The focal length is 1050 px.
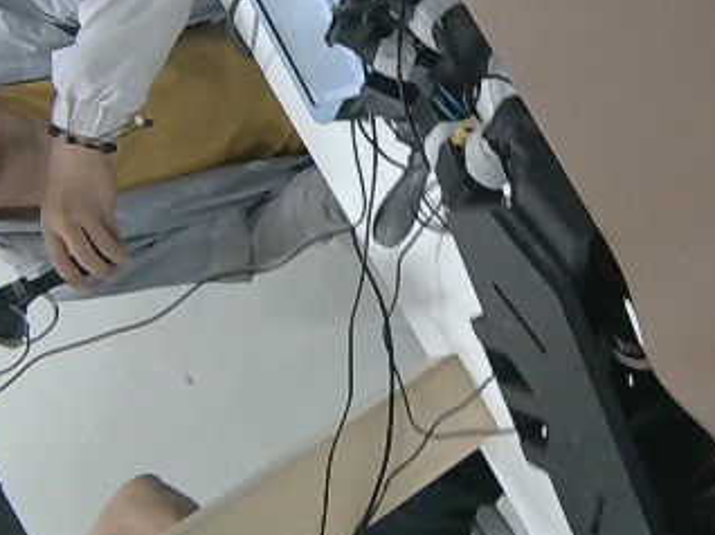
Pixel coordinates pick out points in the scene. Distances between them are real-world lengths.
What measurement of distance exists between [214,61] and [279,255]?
0.963 feet

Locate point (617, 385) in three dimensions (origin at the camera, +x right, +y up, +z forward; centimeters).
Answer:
(13.0, -5.9, 51.9)

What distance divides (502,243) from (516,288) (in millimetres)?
25

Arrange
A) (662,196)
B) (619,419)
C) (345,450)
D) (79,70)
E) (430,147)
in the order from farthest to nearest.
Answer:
(79,70) → (345,450) → (430,147) → (619,419) → (662,196)

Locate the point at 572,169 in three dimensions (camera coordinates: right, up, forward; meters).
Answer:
(0.099, 0.045, 0.474)

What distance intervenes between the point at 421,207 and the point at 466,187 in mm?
268

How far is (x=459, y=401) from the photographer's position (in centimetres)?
104.5

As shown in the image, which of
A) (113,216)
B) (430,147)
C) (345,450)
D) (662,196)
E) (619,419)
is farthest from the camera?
(113,216)

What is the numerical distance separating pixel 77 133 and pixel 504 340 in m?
0.751

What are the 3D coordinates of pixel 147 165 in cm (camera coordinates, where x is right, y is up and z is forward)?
(-27.3, 13.5, 140.5)

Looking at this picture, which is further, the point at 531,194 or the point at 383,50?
the point at 383,50

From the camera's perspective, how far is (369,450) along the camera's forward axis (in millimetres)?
1037

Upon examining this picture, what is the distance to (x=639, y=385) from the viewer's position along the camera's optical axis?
1.709 ft

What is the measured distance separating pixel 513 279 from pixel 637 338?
0.236ft

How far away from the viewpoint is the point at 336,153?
1.079 m

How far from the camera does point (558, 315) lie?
1.658 ft

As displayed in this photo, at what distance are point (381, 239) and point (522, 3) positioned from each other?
0.445 m

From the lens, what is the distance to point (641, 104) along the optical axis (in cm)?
40.2

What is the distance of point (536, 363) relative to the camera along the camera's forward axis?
1.836ft

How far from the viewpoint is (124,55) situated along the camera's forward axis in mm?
1150

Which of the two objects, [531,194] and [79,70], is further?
[79,70]

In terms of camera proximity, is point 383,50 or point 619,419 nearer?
point 619,419

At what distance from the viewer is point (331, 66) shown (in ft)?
3.001
